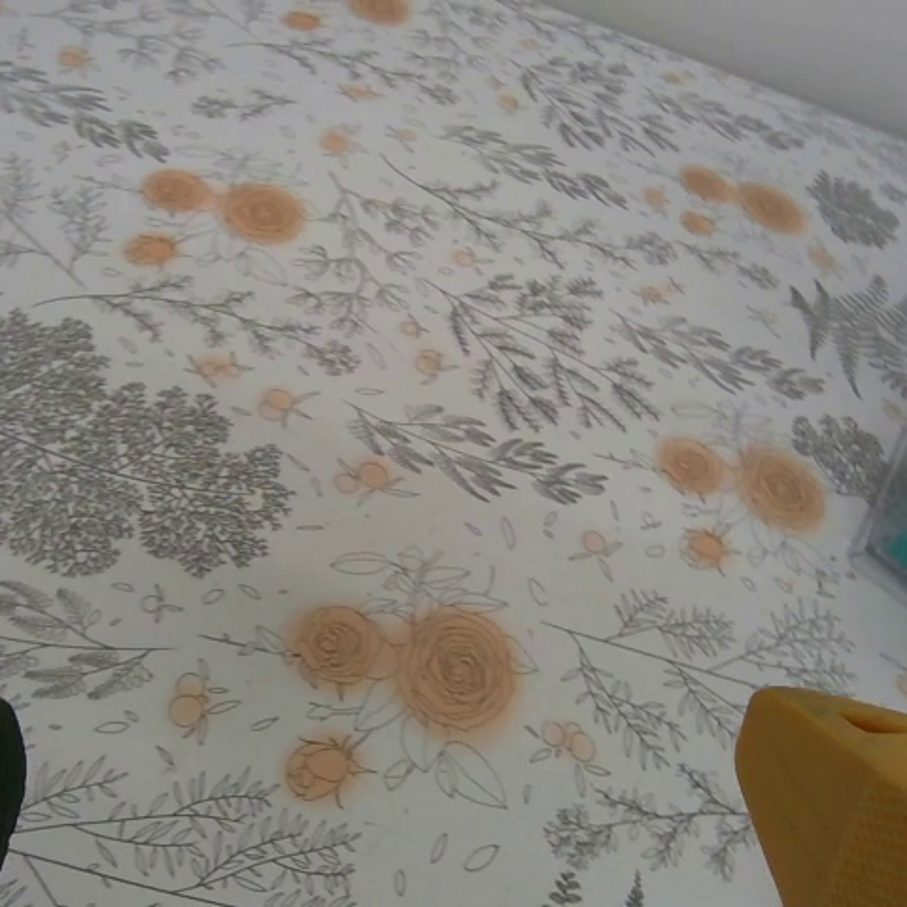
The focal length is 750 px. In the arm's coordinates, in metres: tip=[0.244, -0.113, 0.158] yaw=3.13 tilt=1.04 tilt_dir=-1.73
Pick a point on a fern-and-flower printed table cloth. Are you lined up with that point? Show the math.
Fern-and-flower printed table cloth: at (367, 407)
Going straight down, the gripper lands at: (264, 849)
Error right in the picture ≈ 0.030 m
Error up in the picture ≈ 0.158 m
Picture right, in the arm's axes = (cos(yaw), sin(yaw)) = (cos(3.13), sin(3.13)) = (-1.000, 0.012)
Picture up, in the arm's axes = (-sin(yaw), cos(yaw)) = (-0.012, -1.000)
Move = error right * picture right + error up * picture up = 0.030 * (-1.000, 0.012) + 0.158 * (-0.012, -1.000) = (-0.032, -0.158) m
New position = tip + move = (0.244, -0.113) + (-0.032, -0.158) = (0.212, -0.271) m
Distance to move = sqrt((-0.032)^2 + (-0.158)^2) = 0.161 m
Lined up (within 0.02 m)? 0.161 >= 0.02, so no
